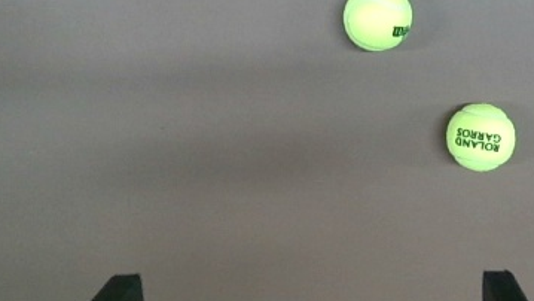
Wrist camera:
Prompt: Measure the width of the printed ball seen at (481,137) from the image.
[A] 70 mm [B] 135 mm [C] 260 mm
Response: A

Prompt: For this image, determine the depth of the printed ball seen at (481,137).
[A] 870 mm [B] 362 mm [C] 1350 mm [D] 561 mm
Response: D

